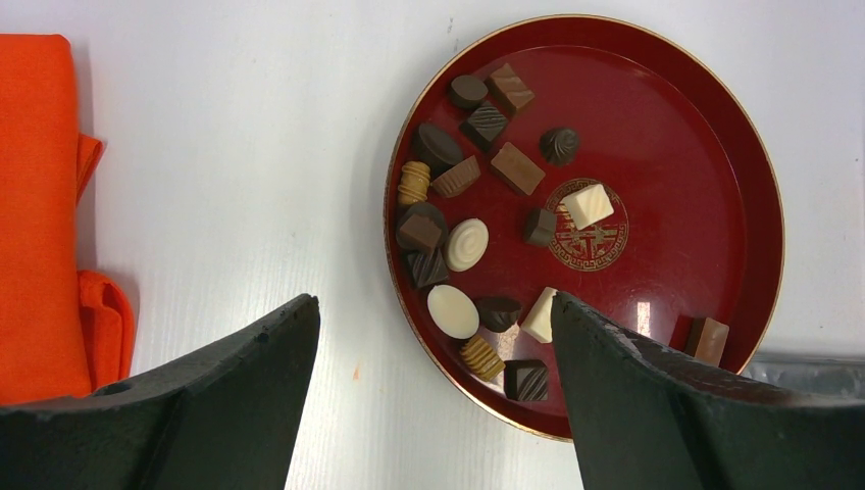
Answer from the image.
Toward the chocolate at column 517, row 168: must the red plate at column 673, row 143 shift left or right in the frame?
Left.
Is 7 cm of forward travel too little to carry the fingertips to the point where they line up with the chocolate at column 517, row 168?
Yes.
